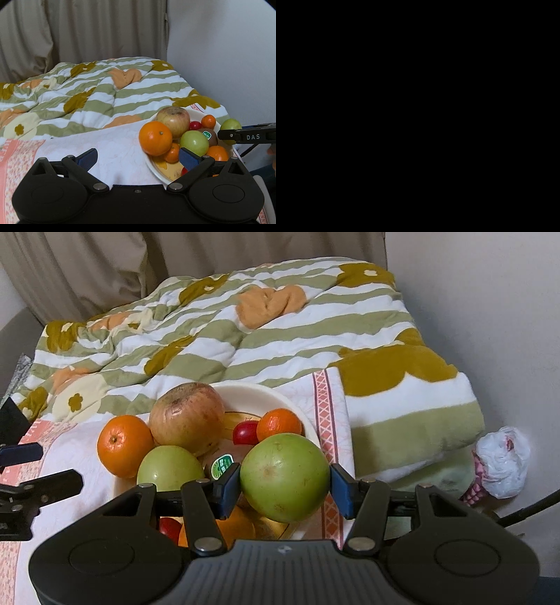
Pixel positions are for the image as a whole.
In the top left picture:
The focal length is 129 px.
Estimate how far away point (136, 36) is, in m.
1.126
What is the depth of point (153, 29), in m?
1.078
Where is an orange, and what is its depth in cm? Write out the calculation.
Location: (155, 137)
Edge pixels: (151, 121), (160, 155)
Apparent size = √((160 − 151)² + (155 − 121)²) = 35 px
Physical size ≈ 5.8 cm
Depth = focal length × physical size ÷ apparent size = 129 × 5.8 ÷ 35 = 21.4 cm
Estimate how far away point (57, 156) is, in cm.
23.7
